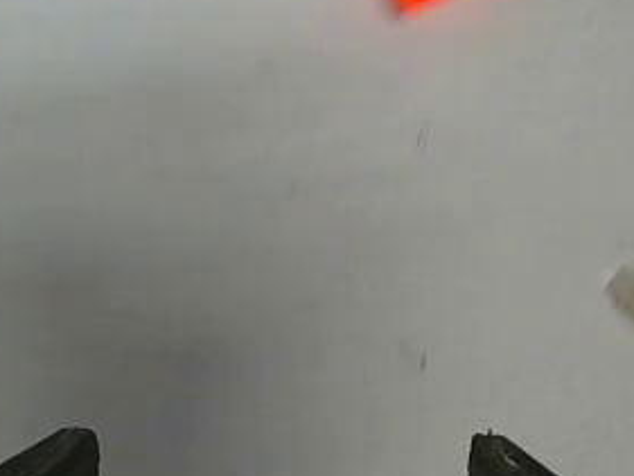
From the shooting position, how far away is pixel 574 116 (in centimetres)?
26.4

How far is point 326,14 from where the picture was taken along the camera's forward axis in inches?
9.42

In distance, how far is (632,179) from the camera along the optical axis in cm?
27.5

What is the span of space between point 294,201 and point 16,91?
0.257ft

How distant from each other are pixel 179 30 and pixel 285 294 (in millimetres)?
79

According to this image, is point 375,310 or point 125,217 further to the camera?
point 375,310

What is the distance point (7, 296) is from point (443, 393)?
13.7 centimetres

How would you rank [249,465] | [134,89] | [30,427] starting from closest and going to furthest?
[134,89] → [30,427] → [249,465]

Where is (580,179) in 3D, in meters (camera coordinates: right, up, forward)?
(0.079, 0.017, 0.271)

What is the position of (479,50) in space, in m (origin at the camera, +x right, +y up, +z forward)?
(0.045, 0.051, 0.252)

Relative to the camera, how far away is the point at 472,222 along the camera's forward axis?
10.53 inches

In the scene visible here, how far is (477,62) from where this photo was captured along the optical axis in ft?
0.829

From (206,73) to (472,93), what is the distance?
0.075 m

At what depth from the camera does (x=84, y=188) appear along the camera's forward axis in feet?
0.782

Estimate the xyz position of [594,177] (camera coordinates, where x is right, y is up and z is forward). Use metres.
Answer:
(0.084, 0.018, 0.272)

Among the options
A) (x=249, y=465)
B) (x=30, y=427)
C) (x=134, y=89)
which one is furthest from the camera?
(x=249, y=465)

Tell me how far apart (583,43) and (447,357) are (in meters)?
0.101

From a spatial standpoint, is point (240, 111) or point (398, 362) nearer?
point (240, 111)

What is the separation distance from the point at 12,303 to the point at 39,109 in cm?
5.4

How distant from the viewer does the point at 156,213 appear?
245 mm

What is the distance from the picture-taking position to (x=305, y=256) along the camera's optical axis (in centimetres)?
25.9

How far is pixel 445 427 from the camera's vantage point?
0.289 metres
